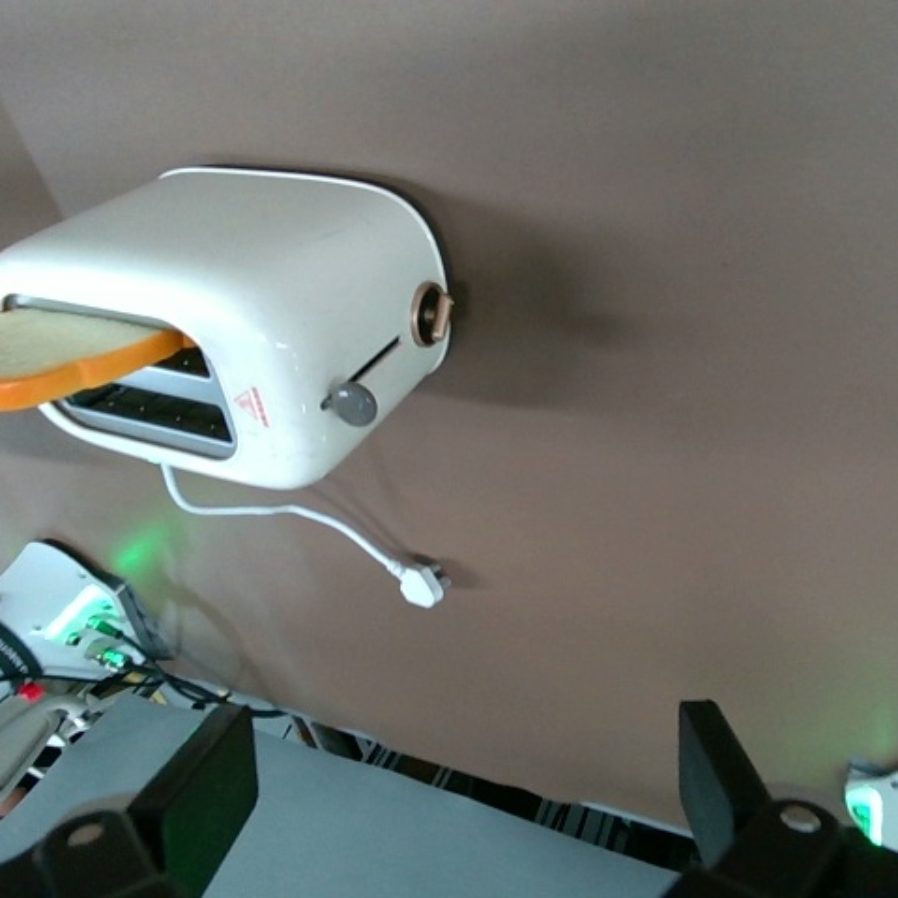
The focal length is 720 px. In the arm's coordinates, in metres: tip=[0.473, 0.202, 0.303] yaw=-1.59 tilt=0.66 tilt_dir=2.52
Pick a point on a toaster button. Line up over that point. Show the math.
Toaster button: at (352, 401)
Where the gripper would land: (735, 220)
Offset right in the image ≈ -0.150 m
Offset up in the image ≈ -0.059 m
Image right, in the arm's axes = (cos(yaw), sin(yaw)) = (cos(-1.59), sin(-1.59)) = (-0.019, -1.000)
Image up, in the arm's axes = (-sin(yaw), cos(yaw)) = (1.000, -0.019)
Move = offset right × image right + offset up × image up = -0.150 × (-0.019, -1.000) + (-0.059) × (1.000, -0.019) = (-0.056, 0.151) m
New position = tip + move = (0.473, 0.202) + (-0.056, 0.151) = (0.417, 0.353) m
Distance to move = √((-0.056)² + 0.151²) = 0.161 m
Lined up before moving (within 0.02 m)? 0.161 ≥ 0.02, so no
